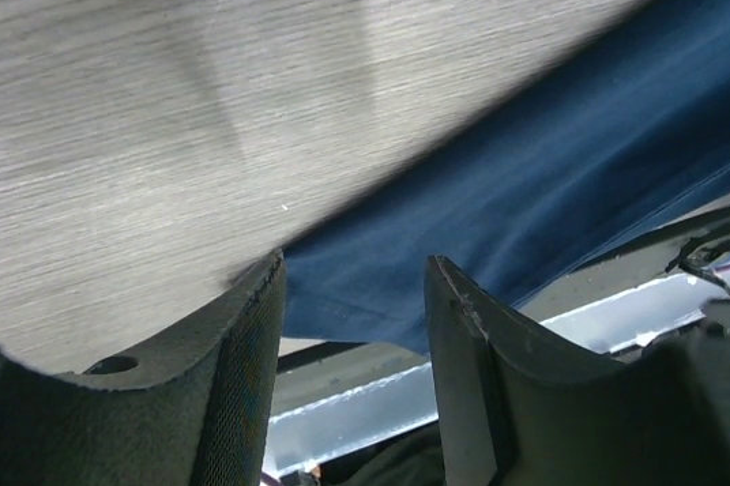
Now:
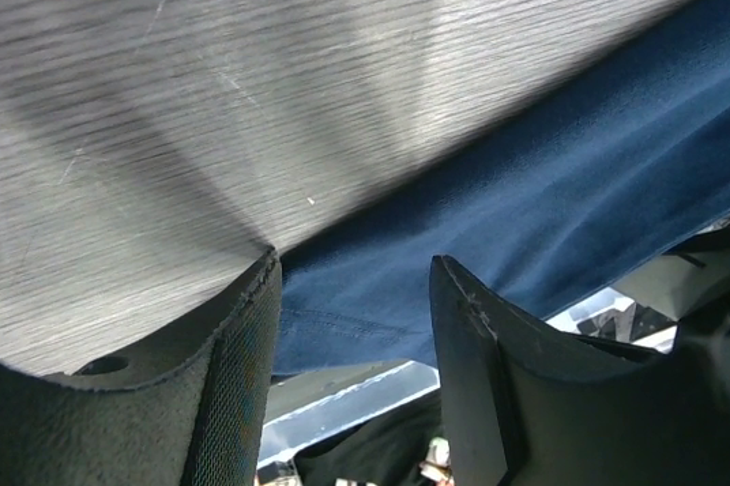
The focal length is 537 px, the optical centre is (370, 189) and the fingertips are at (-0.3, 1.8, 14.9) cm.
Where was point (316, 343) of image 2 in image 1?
[311, 318]
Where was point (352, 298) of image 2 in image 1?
[339, 284]
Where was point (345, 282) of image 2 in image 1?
[334, 268]
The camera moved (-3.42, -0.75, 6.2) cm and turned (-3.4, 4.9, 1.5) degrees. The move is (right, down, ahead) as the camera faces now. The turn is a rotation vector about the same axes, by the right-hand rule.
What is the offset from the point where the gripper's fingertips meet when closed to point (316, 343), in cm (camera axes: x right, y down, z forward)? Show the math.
In image 1: (311, 318)
Lens distortion: small
With the camera's turn undone = (311, 318) rotated by (3.4, -4.9, -1.5) degrees = (268, 288)
Disparity in y = 288 − 343 = -55 px
Pixels from centre = 288 − 189 = 99 px
Depth = (focal length × move down − pixels from centre × move ahead) ÷ disparity = (537 × (-0.75) − 99 × 6.2) ÷ (-55) = (-402.75 − 613.8) ÷ (-55) = -1016.55 ÷ (-55) = 18.5 cm
Right of the camera = (x − centre x) × depth ÷ focal length = (316 − 370) × 18.5 ÷ 537 = -1.9 cm
Down from the camera = (y − centre y) × depth ÷ focal length = (343 − 189) × 18.5 ÷ 537 = 5.3 cm
Offset = (right, down, depth) − fingertips = (-1.9, 5.3, 18.5) − (-0.3, 1.8, 14.9) = (-1.6, 3.5, 3.6) cm
Between the fingers? no
